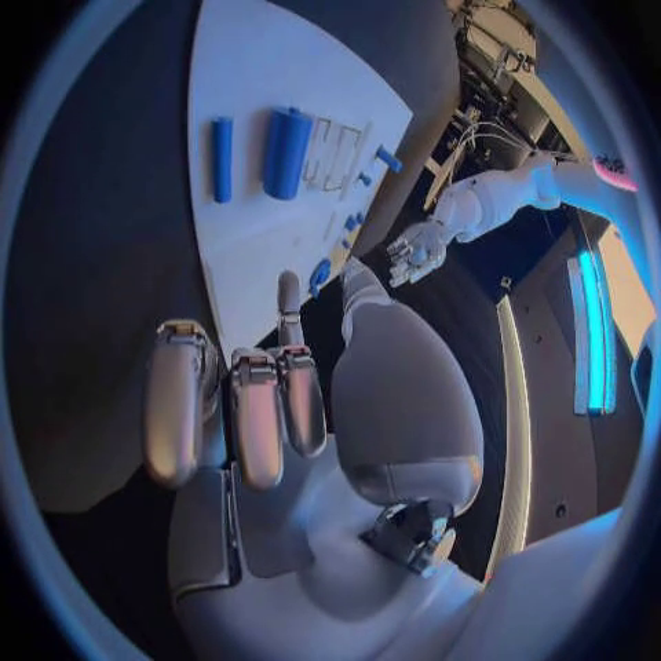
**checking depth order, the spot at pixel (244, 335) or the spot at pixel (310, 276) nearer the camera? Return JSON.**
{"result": "spot at pixel (244, 335)"}

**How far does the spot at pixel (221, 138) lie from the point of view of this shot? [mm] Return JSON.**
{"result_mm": 84}

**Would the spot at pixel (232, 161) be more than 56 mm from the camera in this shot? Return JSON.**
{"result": true}

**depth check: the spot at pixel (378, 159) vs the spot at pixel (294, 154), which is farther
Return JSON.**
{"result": "spot at pixel (378, 159)"}

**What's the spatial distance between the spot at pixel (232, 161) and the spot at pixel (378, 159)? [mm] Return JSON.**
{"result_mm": 261}

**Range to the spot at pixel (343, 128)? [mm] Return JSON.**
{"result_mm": 150}

